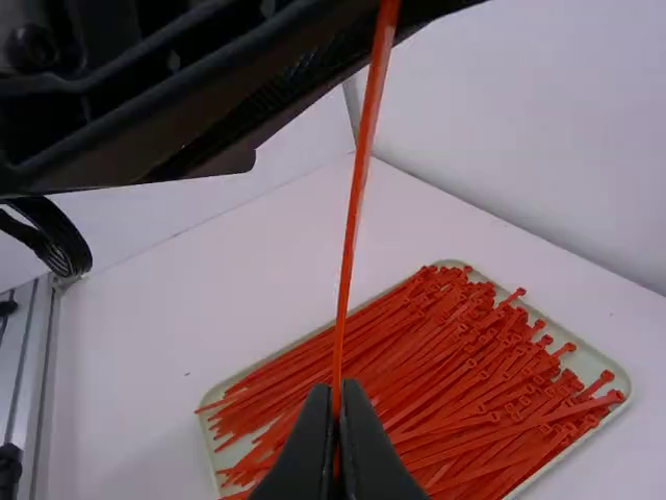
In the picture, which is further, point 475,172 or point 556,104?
point 475,172

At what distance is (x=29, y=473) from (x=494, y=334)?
0.501m

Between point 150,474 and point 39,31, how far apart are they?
0.453 m

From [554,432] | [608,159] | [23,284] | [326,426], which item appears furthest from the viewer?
[23,284]

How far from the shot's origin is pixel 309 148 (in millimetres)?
856

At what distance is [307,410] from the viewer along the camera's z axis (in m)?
0.076

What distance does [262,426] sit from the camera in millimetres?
423

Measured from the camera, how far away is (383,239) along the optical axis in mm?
635

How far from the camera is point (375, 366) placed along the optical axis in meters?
0.441

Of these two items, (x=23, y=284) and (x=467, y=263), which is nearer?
(x=467, y=263)

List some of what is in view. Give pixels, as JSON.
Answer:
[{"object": "thin strip", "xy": [359, 186]}]

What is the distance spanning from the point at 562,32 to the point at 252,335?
501mm

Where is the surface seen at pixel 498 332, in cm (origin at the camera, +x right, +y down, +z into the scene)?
(17.7, 8.4, 43.8)

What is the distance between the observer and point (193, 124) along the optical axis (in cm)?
6.3

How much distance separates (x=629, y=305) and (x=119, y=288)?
0.733 metres

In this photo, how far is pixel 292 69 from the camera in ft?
0.227

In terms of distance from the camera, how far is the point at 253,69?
0.181ft

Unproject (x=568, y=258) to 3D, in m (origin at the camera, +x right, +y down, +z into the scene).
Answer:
(0.298, 0.005, 0.516)
